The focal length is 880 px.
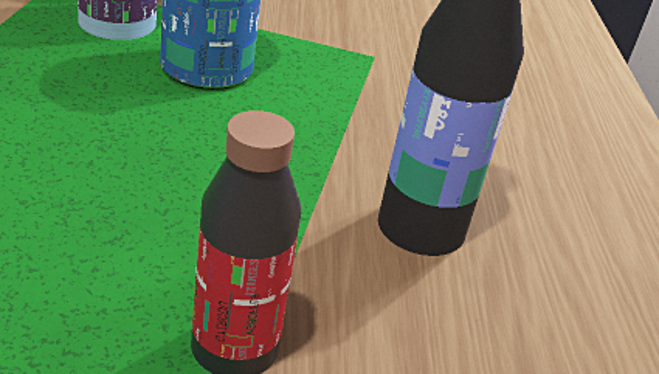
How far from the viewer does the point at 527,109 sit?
28.98 inches

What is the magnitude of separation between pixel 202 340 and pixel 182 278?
70 mm

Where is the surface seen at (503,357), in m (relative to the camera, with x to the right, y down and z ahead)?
(0.099, 0.098, 0.501)

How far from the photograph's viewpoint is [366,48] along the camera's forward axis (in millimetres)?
780

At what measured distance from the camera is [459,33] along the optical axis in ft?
1.574

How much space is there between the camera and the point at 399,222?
55.7 cm

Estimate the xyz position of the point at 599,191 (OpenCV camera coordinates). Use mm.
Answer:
(201, 3, 653)

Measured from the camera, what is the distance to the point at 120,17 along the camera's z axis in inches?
28.12

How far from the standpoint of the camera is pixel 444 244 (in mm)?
560

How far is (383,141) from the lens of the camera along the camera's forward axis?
0.663 m

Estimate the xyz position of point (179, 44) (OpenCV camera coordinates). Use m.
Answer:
(-0.113, -0.107, 0.663)

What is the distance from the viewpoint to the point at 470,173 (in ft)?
1.733

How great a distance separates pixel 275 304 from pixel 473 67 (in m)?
0.170

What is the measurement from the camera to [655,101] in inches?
38.02
